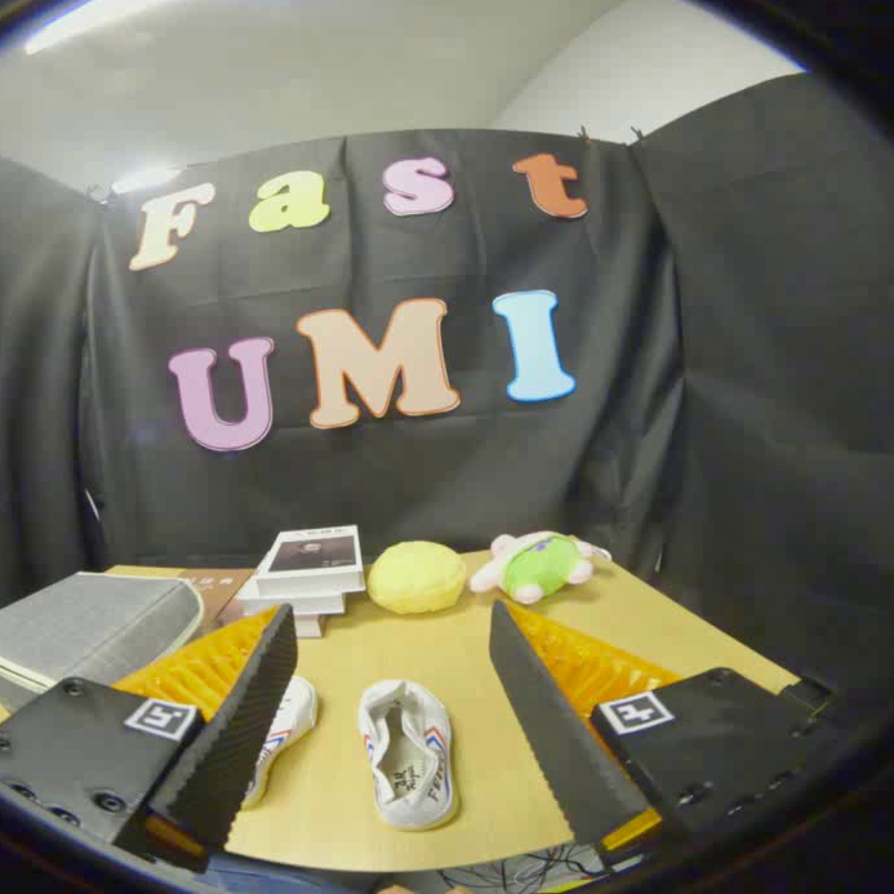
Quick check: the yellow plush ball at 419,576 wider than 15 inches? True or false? false
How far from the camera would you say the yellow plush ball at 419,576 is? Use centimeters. 65.4 centimeters
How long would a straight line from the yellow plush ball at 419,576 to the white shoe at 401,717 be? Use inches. 12.5 inches
